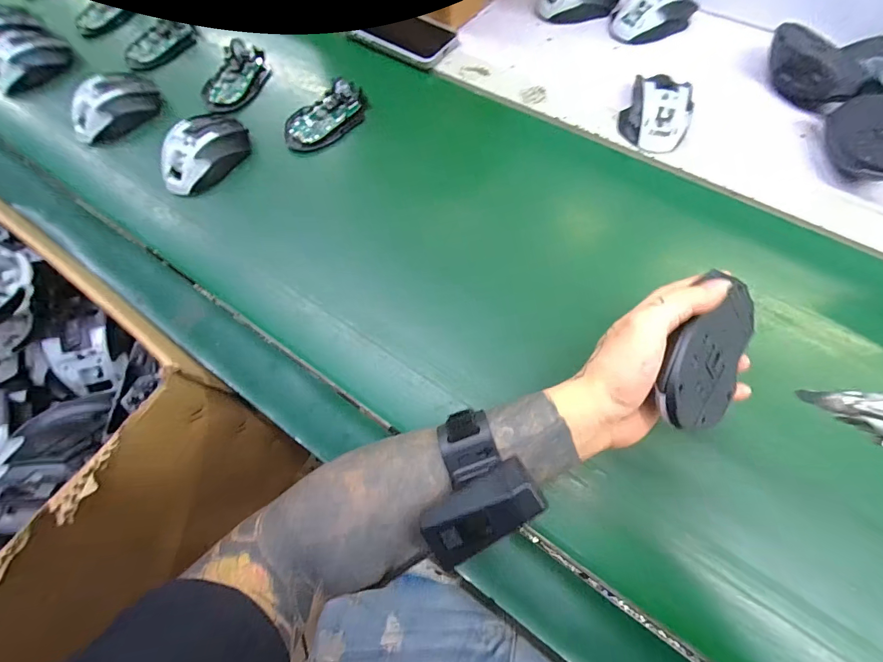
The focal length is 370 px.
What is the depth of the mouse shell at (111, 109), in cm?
47.6
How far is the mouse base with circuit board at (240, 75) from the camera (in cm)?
49.8
